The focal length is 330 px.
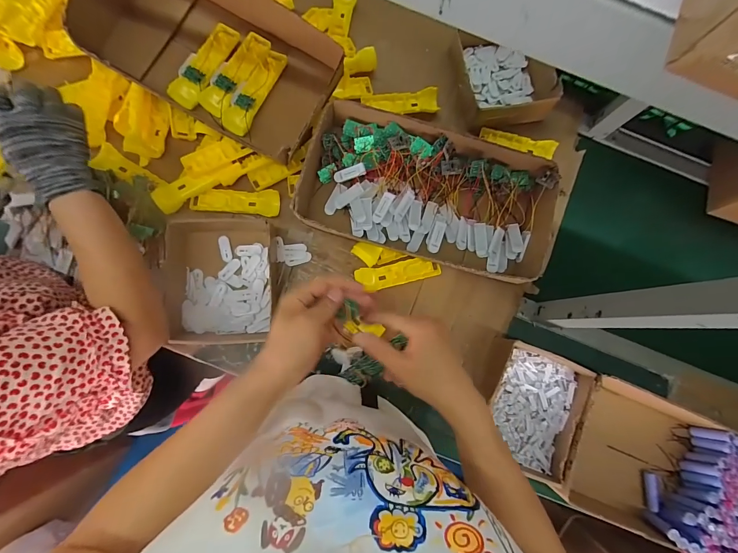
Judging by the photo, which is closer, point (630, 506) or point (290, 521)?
point (290, 521)

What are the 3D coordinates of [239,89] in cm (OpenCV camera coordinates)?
(-22.2, -32.1, 56.8)

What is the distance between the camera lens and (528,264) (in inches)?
22.56

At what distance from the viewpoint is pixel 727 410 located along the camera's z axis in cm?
62.4

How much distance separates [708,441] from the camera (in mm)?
581

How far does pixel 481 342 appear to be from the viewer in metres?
0.642

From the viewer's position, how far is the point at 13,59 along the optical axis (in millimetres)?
620

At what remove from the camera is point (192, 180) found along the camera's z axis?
0.598m

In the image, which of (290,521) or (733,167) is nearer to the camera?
(290,521)

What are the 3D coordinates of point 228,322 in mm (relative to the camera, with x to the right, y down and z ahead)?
(-252, 83, 597)

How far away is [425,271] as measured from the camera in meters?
0.636

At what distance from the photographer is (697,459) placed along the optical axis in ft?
1.923

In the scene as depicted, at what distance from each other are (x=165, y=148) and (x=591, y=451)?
3.366 feet

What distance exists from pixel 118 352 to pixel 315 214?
13.96 inches

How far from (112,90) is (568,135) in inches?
35.08

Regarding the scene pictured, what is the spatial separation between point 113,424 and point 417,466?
0.617 m

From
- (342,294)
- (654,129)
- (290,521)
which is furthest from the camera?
(654,129)

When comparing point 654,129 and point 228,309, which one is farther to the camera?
point 654,129

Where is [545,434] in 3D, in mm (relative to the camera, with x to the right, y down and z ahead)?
(320, 287, 602)

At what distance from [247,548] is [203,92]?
25.73 inches

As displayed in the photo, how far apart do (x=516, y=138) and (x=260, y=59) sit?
0.509m

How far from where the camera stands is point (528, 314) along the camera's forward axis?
2.114 ft

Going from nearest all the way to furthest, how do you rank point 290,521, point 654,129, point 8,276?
point 290,521 < point 8,276 < point 654,129
